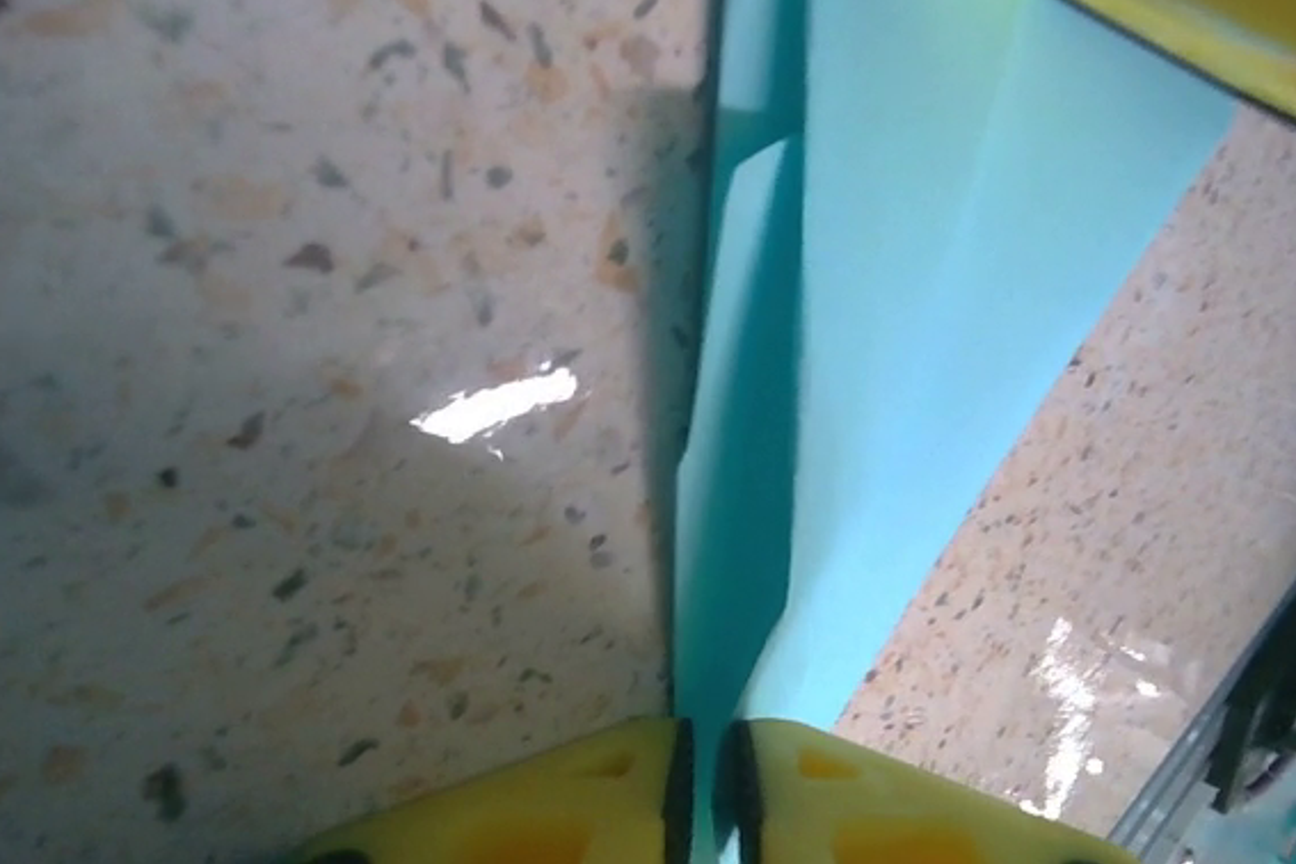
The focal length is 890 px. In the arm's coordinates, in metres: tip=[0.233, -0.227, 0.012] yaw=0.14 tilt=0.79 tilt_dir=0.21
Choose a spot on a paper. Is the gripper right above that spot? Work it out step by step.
Paper: at (954, 161)
Spot straight below the gripper: (711, 758)
Error right in the image ≈ 0.037 m
Error up in the image ≈ 0.056 m
Image right, in the arm's axes = (cos(yaw), sin(yaw)) = (cos(0.14), sin(0.14)) = (0.990, 0.140)
Image up, in the arm's axes = (-sin(yaw), cos(yaw)) = (-0.140, 0.990)
Move = error right × image right + error up × image up = 0.037 × (0.990, 0.140) + 0.056 × (-0.140, 0.990) = (0.029, 0.061) m
Goal = tip + move = (0.233, -0.227) + (0.029, 0.061) = (0.262, -0.166) m
Length of the move = √(0.029² + 0.061²) = 0.068 m
Lined up (within 0.02 m)? 0.068 ≥ 0.02, so no
